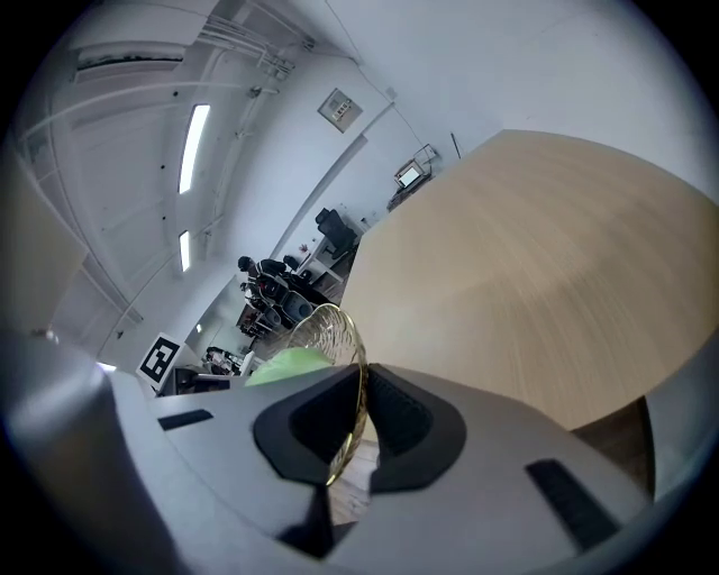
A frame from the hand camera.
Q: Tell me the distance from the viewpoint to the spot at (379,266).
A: 64 centimeters
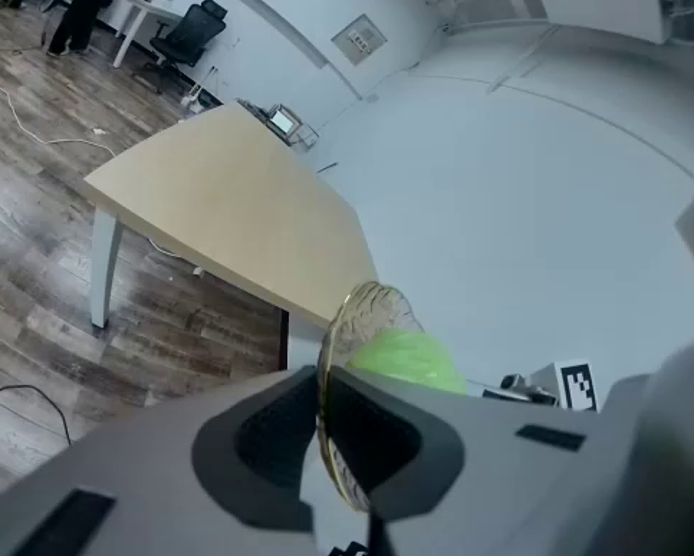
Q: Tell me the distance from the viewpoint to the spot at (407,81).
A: 193 centimeters
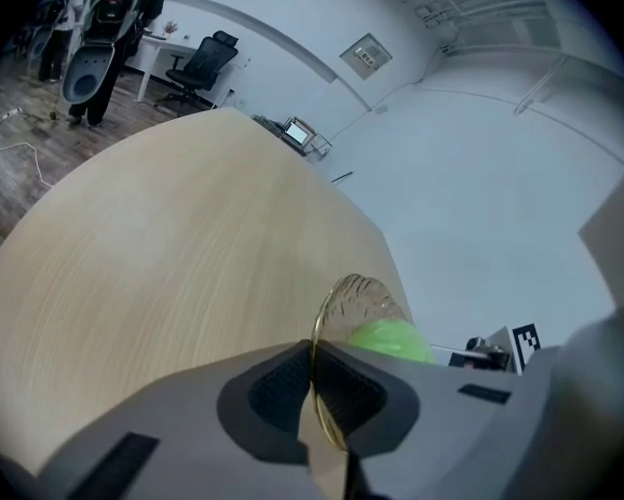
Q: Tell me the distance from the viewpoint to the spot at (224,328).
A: 16 centimeters
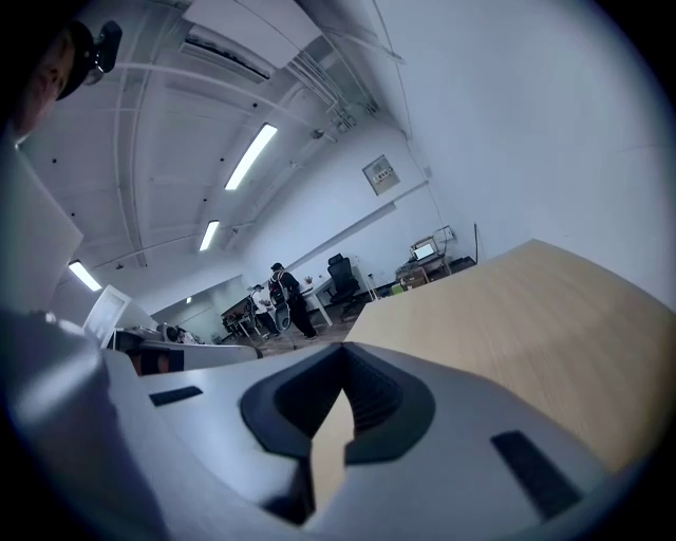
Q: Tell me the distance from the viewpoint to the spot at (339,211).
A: 301 centimeters
